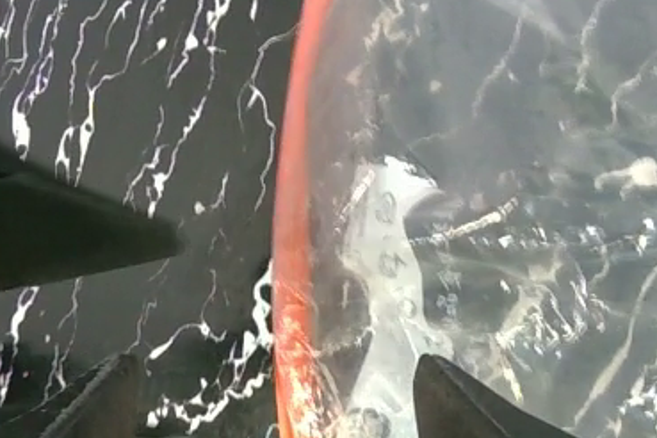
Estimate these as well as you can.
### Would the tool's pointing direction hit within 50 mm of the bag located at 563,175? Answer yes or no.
no

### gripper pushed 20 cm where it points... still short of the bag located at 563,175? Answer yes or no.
no

